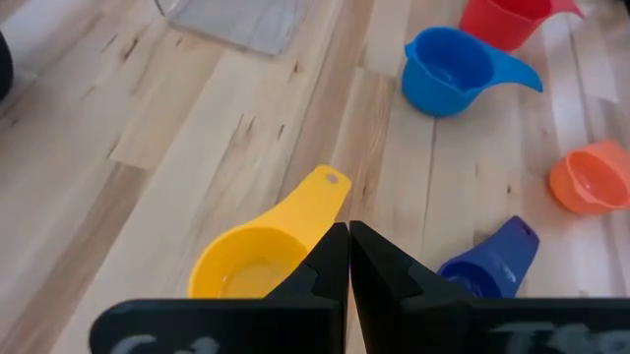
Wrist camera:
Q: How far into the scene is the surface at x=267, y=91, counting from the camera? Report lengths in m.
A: 0.30 m.
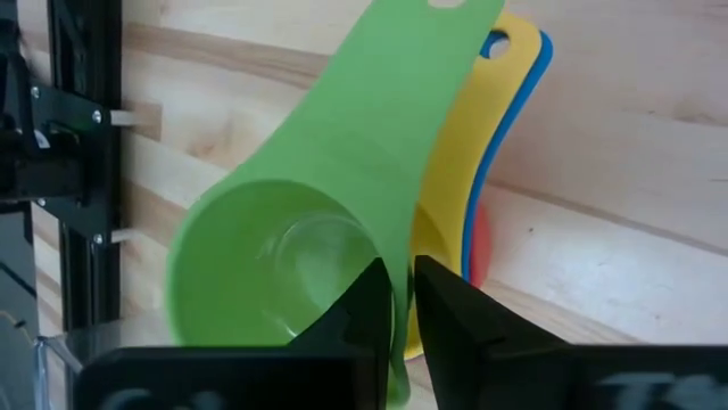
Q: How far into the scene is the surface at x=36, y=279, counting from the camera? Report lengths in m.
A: 0.47 m.
